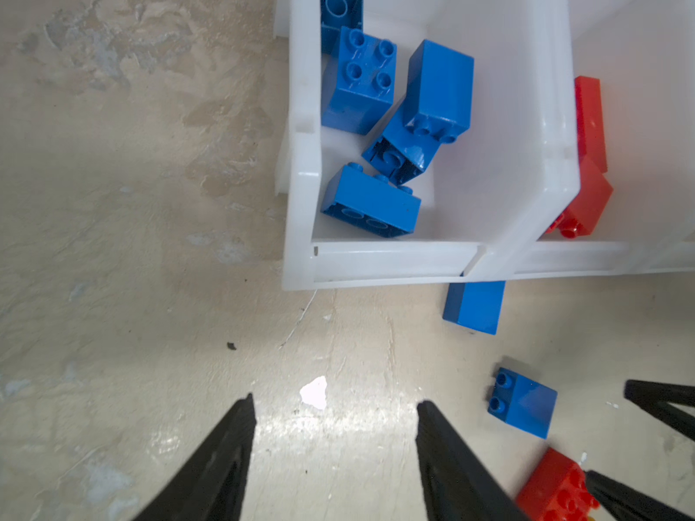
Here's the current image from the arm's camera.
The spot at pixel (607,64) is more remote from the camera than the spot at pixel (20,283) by 8 cm.
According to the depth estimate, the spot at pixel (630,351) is 26 cm from the camera.
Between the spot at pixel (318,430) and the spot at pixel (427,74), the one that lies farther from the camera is the spot at pixel (318,430).
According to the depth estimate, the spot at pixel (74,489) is 14 cm from the camera.
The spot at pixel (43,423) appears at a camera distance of 13 cm.
